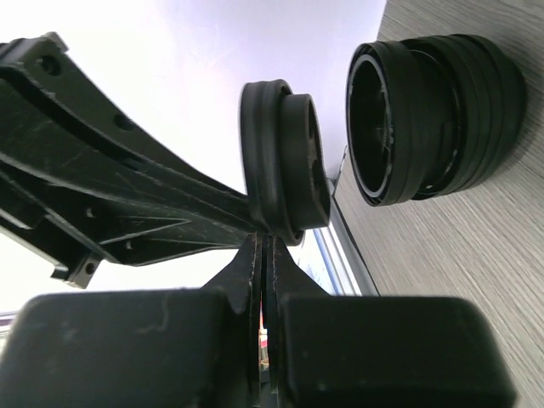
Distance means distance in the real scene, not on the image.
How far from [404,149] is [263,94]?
0.224 feet

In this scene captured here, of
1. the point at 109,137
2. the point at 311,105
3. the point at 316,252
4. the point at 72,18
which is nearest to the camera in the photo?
the point at 109,137

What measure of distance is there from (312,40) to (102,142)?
29.9 cm

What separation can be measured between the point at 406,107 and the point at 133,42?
0.30 metres

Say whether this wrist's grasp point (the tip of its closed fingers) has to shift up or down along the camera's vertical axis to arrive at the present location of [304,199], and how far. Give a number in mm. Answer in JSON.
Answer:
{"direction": "up", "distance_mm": 20}

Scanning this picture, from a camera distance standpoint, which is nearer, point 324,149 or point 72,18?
point 72,18

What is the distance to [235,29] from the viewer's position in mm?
344

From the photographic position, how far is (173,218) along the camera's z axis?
0.505 ft

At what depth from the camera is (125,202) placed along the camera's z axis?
13.7 centimetres

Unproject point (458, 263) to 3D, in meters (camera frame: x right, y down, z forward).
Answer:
(0.125, 0.040, 0.223)

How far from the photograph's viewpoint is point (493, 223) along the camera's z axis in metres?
0.19

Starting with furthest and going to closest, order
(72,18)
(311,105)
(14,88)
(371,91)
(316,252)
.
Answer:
(316,252)
(72,18)
(371,91)
(311,105)
(14,88)

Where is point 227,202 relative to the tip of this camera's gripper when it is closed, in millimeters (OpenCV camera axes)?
(-18, -18, 3)

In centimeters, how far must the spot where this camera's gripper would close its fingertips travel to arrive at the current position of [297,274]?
5.3

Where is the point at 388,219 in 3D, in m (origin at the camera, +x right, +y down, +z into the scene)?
(0.107, 0.015, 0.311)

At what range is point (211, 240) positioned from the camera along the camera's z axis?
0.542 ft

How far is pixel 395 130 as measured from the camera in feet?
0.48

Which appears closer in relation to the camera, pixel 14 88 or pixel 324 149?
pixel 14 88

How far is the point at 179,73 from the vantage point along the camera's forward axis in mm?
368

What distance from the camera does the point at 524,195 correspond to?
171mm

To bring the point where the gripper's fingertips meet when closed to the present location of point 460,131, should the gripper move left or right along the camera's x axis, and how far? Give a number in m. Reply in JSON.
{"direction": "right", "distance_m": 0.090}

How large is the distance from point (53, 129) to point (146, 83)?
0.27 meters

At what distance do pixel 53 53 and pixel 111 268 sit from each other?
54.1cm

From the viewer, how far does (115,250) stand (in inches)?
6.67

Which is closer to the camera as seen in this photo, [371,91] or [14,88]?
[14,88]

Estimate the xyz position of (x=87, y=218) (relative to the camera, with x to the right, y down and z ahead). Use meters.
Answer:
(-0.087, 0.007, 0.154)

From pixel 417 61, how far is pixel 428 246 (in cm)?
14.9
